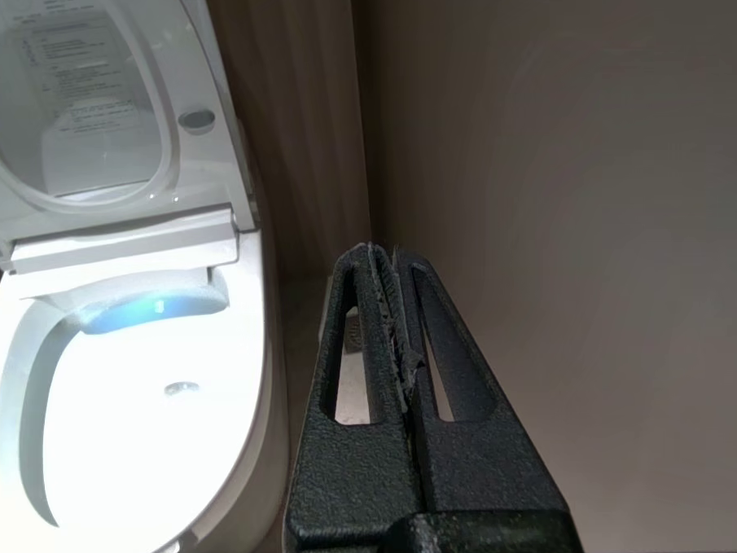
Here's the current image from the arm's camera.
- Which lies at a shorter distance from the camera: point (190, 272) or point (227, 477)?
1: point (190, 272)
2: point (227, 477)
- 2
- So how far away from us is point (150, 63) in this picture?
1: 27.4 cm
2: 58.8 cm
3: 12.8 cm
- 2
- Measure the straight-line distance from point (143, 322) to point (57, 300).
1: 23.3 cm
2: 13.5 cm
3: 69.1 cm
4: 40.1 cm
- 2
- Say the depth of point (60, 375).
1: 104.8 cm
2: 74.7 cm
- 2
- What's the z-distance of point (57, 300) from the camera?
1: 15.1 cm
2: 7.0 cm
3: 71.2 cm
4: 32.8 cm
- 3
- If I'm looking through this camera, how far away is point (143, 322)?
1: 81.2 cm
2: 52.8 cm
- 1
- what depth is point (302, 331) at
1: 117.9 cm
2: 55.1 cm
- 1
